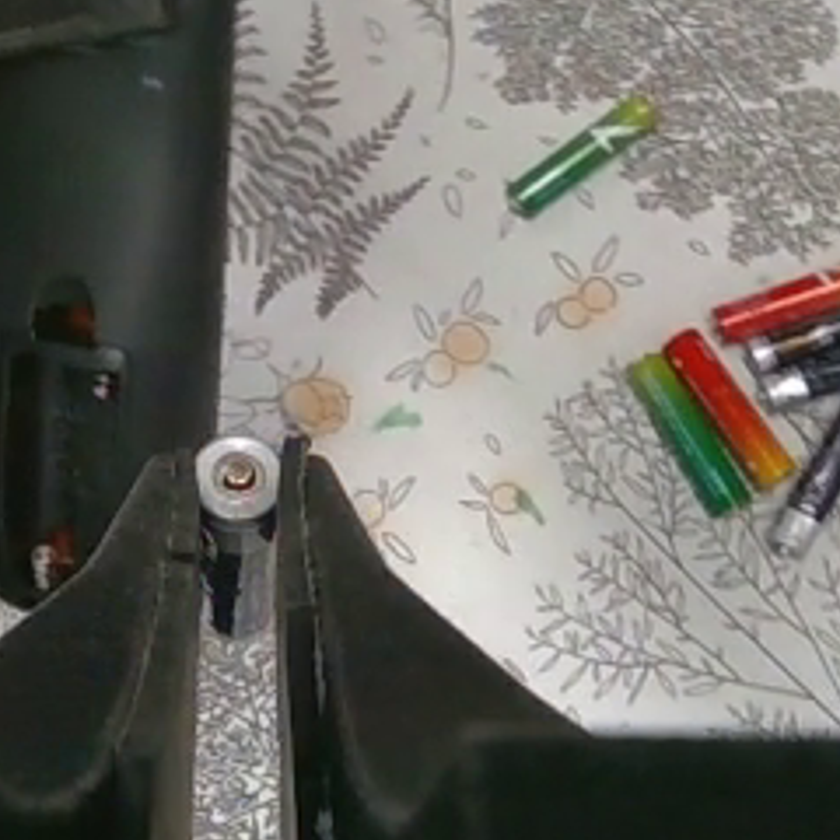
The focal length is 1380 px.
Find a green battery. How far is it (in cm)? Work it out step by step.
Position in the image: (631, 120)
Endpoints: (512, 205), (652, 106)
Size in pixels = sqrt((652 - 512)**2 + (205 - 106)**2) = 171 px
Actual size ~ 4.5 cm
Depth = focal length * actual size / size in pixels = 1380 * 4.5 / 171 = 36.3 cm
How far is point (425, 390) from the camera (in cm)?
36.8
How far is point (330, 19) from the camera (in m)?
0.409
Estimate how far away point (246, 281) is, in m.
0.393
